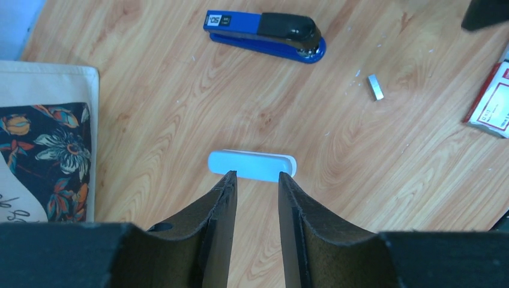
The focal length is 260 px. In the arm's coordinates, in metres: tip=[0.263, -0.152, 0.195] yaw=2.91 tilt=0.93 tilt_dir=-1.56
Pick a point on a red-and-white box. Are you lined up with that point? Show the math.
Red-and-white box: pixel (487, 117)
Where the gripper would land, going straight down: (301, 160)
Offset right in the image ≈ 0.190 m
Offset up in the image ≈ 0.051 m
Image right, in the arm's axes = (cos(yaw), sin(yaw)) = (cos(2.91), sin(2.91)) = (-0.973, 0.230)
Image up, in the arm's axes = (-sin(yaw), cos(yaw)) = (-0.230, -0.973)
Move = offset right · image right + offset up · image up = 0.190 · (-0.973, 0.230) + 0.051 · (-0.230, -0.973) = (-0.197, -0.006) m
New position = tip + move = (0.263, -0.152) + (-0.197, -0.006) = (0.066, -0.158) m
Length of the move = √((-0.197)² + (-0.006)²) = 0.197 m
Lined up (within 0.02 m)? 0.197 ≥ 0.02, so no
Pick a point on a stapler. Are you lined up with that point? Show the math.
Stapler: pixel (278, 34)
Where the gripper would land, going straight down: (301, 160)
Offset right in the image ≈ -0.017 m
Offset up in the image ≈ 0.135 m
Image right, in the arm's axes = (cos(yaw), sin(yaw)) = (cos(2.91), sin(2.91)) = (-0.973, 0.230)
Image up, in the arm's axes = (-sin(yaw), cos(yaw)) = (-0.230, -0.973)
Move = offset right · image right + offset up · image up = -0.017 · (-0.973, 0.230) + 0.135 · (-0.230, -0.973) = (-0.015, -0.135) m
New position = tip + move = (0.263, -0.152) + (-0.015, -0.135) = (0.248, -0.287) m
Length of the move = √((-0.015)² + (-0.135)²) = 0.136 m
Lined up (within 0.02 m)? 0.136 ≥ 0.02, so no
